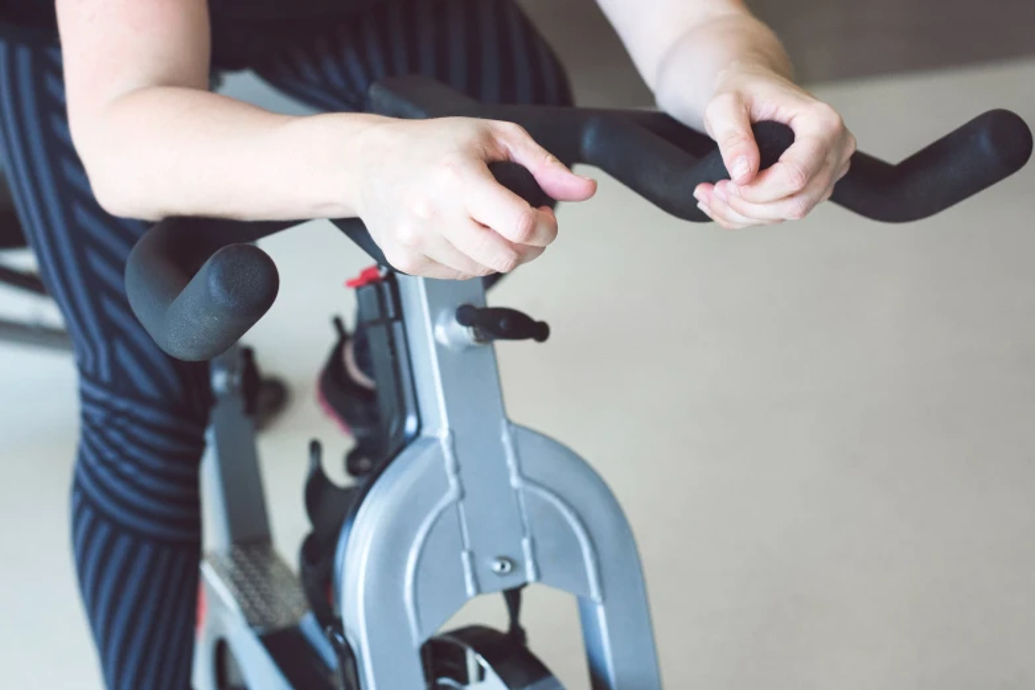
Given 0.7 m, is the perforated metal plate at pixel (258,586) nearer the camera than that?
A. No B. Yes
A.
What depth would a depth sensor at the camera report for the black plastic lever at pixel (501,324)?
A. 0.92 m B. 1.79 m
A.
Depth reading at the spot at pixel (997,538)?
A. 1.57 m B. 2.83 m
A.
